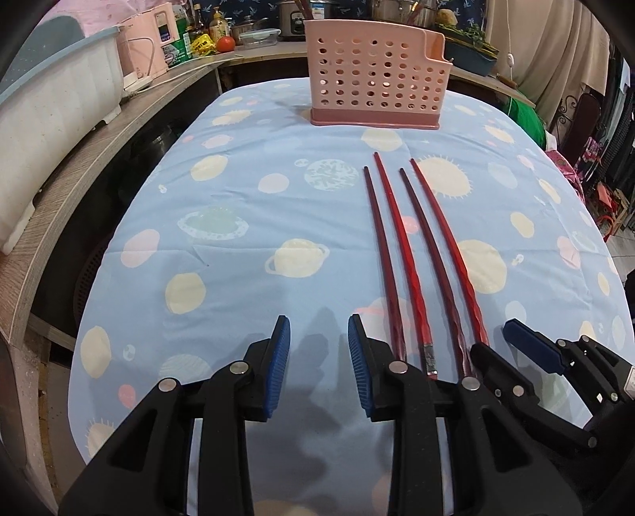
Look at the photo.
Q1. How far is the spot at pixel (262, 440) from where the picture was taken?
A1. 11.0 centimeters

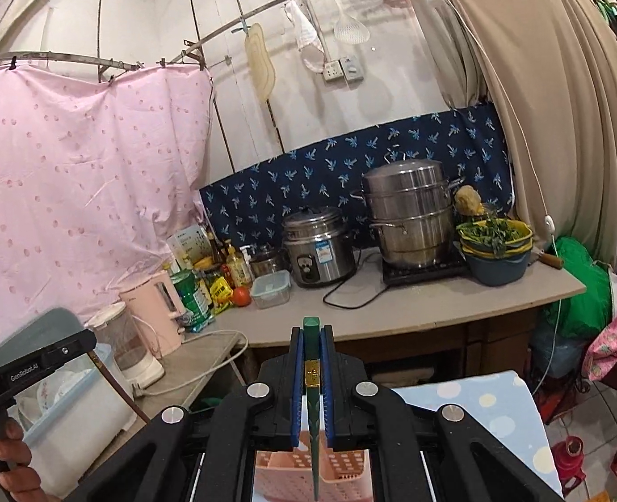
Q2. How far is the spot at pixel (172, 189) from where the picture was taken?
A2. 113.1 centimeters

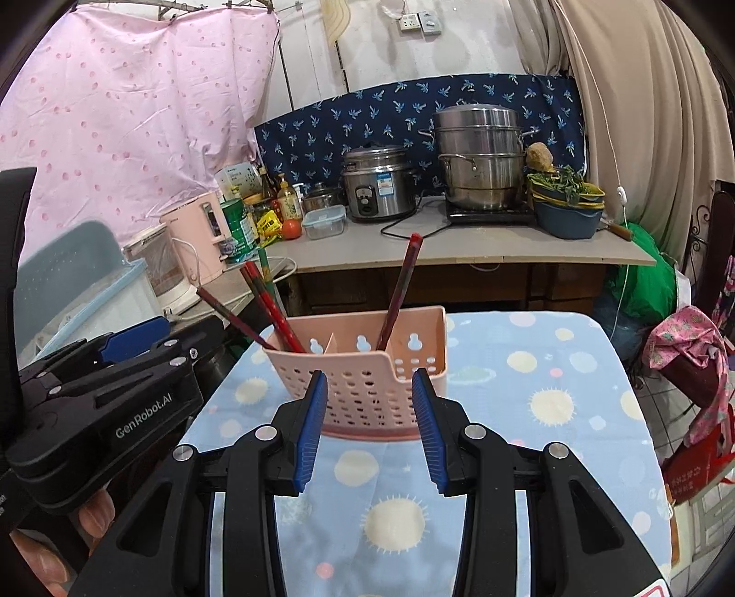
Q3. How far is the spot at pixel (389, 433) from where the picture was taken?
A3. 31.7 centimeters

